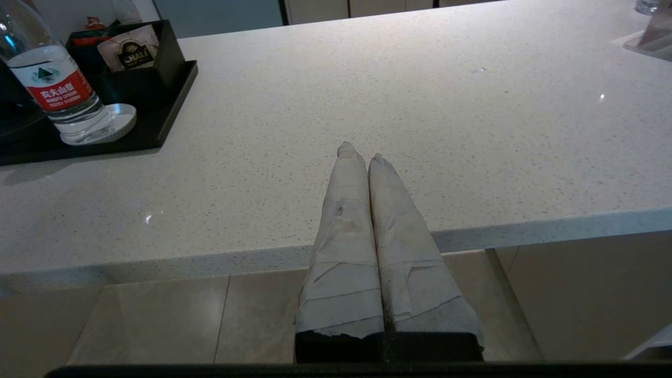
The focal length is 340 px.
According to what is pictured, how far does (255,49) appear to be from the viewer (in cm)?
62.5

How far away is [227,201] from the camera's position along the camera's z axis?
0.352m

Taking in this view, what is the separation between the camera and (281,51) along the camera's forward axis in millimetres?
606

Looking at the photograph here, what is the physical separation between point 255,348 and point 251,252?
97.6 centimetres

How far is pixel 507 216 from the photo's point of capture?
30.0 centimetres

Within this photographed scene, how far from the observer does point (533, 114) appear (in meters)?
0.395

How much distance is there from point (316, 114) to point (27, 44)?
0.329 m

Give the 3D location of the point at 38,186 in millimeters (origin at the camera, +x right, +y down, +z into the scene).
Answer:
(-348, -8, 389)

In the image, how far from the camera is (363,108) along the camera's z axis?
44.7cm

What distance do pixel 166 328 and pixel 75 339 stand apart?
1.008 feet

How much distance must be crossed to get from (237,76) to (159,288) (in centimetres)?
107.5

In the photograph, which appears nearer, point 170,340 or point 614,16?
point 614,16

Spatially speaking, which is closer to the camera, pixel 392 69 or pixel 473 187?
pixel 473 187

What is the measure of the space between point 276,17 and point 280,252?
1.874 metres

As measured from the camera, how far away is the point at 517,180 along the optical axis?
327mm

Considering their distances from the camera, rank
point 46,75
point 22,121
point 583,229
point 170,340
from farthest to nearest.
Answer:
1. point 170,340
2. point 22,121
3. point 46,75
4. point 583,229

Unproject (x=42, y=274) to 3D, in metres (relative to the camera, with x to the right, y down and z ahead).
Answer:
(-0.280, 0.077, 0.318)

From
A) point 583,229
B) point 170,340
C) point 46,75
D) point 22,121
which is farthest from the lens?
point 170,340

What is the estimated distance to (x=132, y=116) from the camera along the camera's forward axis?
18.13 inches

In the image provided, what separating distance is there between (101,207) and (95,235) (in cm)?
3.9

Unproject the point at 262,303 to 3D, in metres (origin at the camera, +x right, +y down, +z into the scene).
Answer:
(-0.280, 0.406, 1.248)

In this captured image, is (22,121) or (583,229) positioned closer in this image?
(583,229)

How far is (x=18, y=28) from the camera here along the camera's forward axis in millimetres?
361
